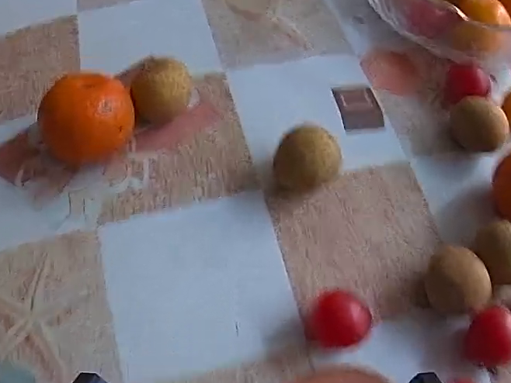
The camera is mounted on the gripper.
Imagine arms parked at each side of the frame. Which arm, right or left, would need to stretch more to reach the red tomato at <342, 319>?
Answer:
left
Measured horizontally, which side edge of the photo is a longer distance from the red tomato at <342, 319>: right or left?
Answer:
left
